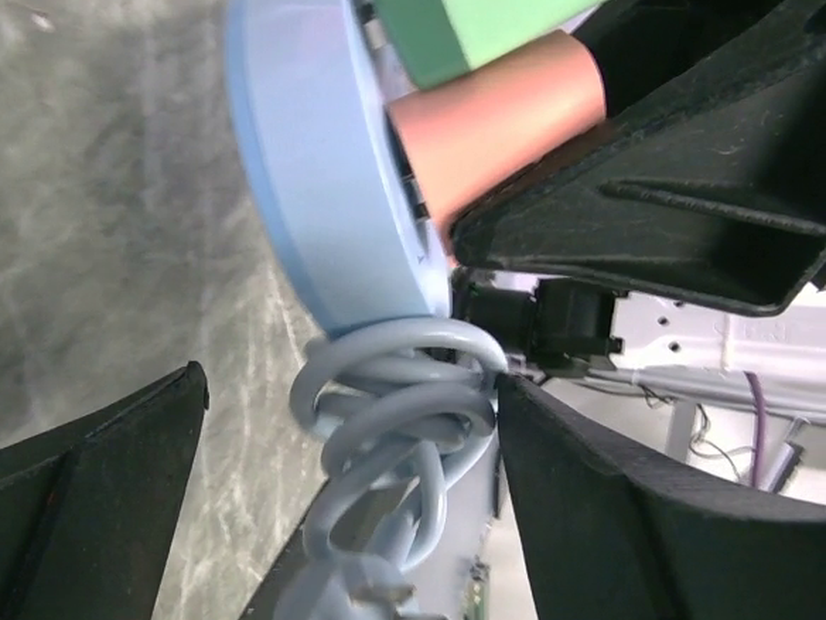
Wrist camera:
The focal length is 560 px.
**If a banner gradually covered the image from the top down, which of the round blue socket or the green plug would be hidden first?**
the green plug

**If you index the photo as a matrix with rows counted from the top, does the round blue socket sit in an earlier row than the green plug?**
no

